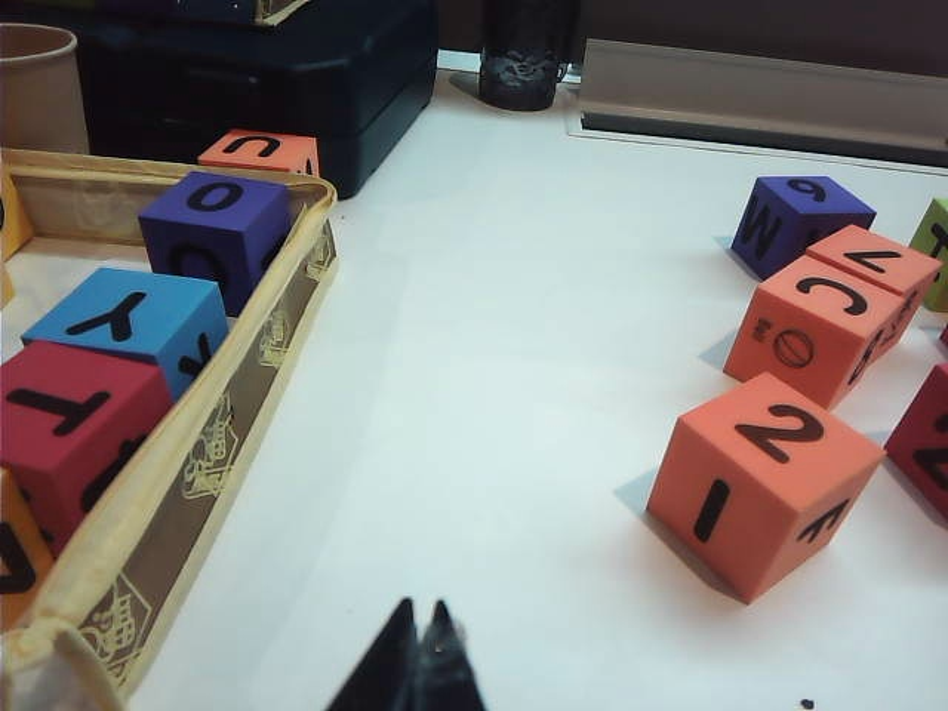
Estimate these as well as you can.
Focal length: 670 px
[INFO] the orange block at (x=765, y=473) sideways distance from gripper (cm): right by 9.7
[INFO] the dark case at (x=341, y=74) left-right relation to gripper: left
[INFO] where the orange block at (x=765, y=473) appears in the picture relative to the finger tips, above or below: above
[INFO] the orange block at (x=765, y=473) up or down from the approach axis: down
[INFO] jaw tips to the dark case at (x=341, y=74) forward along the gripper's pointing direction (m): 0.370
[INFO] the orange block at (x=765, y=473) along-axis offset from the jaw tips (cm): 10.8
